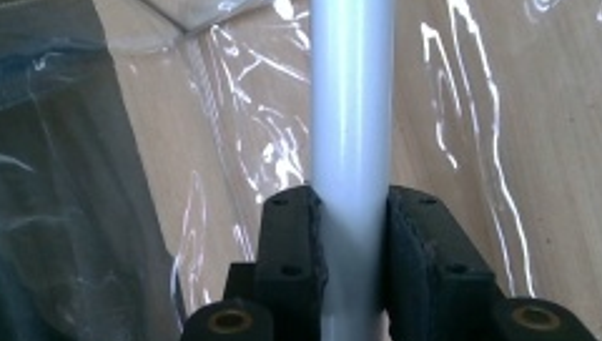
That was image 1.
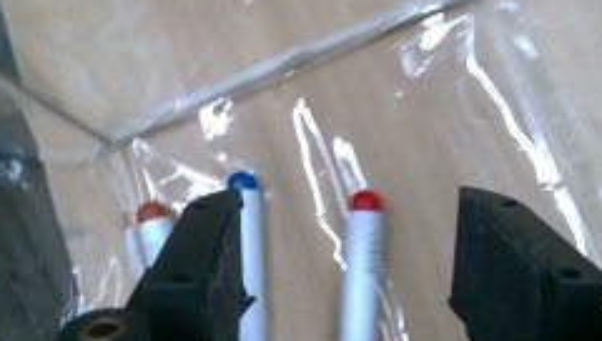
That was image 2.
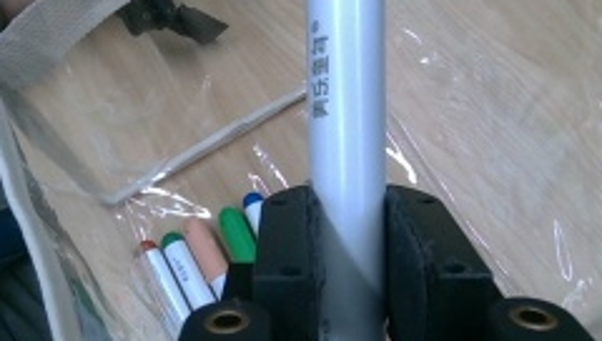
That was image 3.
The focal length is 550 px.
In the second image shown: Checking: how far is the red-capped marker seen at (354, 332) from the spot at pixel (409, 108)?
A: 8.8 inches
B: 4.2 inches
B
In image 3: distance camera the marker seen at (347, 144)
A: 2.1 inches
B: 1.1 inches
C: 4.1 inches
C
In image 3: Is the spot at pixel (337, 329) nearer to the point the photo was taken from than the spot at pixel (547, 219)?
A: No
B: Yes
B
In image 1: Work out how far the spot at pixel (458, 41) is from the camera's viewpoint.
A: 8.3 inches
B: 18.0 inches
A
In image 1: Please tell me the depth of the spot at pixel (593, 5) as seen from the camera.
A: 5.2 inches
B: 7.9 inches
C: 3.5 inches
B
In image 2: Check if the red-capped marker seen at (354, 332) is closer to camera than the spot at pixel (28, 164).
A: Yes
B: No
A
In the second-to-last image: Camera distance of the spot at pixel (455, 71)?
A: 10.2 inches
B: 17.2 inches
A
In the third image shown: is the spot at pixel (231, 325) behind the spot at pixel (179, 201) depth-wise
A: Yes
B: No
B
